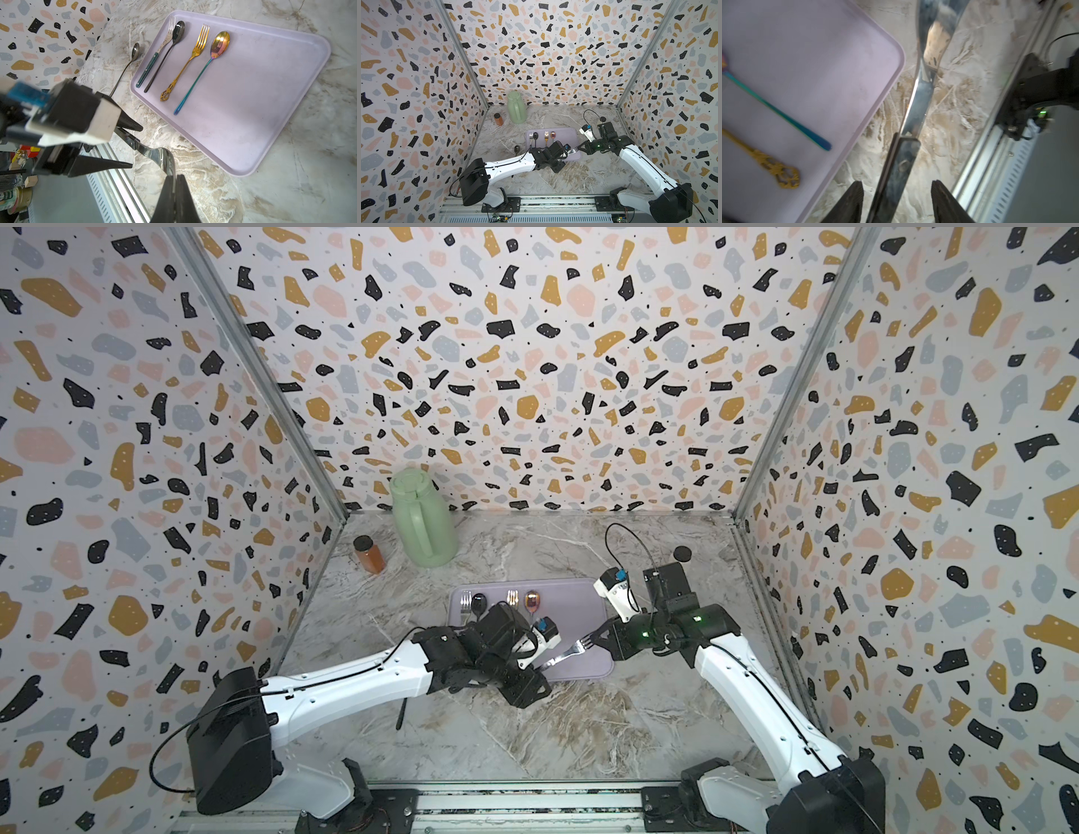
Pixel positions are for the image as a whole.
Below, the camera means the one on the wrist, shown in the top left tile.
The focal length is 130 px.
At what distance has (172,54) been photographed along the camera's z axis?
0.357 metres

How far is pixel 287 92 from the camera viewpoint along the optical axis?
220 millimetres

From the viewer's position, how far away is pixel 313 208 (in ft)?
0.594

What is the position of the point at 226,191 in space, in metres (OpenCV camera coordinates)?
(0.095, 0.140, 0.233)

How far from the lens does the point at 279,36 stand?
24.4 centimetres

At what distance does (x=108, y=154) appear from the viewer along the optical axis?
15.59 inches

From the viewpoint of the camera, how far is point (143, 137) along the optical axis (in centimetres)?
34.7

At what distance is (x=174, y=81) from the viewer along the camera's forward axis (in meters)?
0.330

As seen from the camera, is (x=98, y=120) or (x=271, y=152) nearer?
(x=98, y=120)

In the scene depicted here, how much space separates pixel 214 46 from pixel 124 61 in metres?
0.325

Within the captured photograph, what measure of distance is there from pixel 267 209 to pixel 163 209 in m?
0.233

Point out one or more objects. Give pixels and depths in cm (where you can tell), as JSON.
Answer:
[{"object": "tray", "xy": [251, 96], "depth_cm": 24.5}, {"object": "silver fork", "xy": [154, 152]}]

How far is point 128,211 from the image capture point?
12.60 inches

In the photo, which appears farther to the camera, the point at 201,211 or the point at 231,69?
the point at 231,69

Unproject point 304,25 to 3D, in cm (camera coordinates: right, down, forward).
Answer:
(24.0, -14.7, 23.1)

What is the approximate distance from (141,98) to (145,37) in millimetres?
212

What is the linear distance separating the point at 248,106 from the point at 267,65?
0.083 metres

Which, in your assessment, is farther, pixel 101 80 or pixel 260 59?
pixel 101 80
